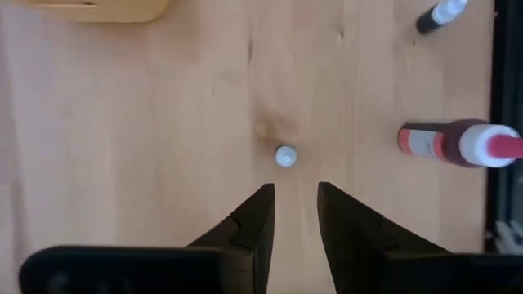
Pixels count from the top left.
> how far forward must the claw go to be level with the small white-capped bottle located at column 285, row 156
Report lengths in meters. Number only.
0.119
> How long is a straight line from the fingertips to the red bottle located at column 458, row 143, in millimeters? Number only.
143
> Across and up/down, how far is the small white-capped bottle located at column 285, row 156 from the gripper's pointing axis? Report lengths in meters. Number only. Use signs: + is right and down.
(0.008, 0.029)
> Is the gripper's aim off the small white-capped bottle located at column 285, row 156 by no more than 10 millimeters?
no
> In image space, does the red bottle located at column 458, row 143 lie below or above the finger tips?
above
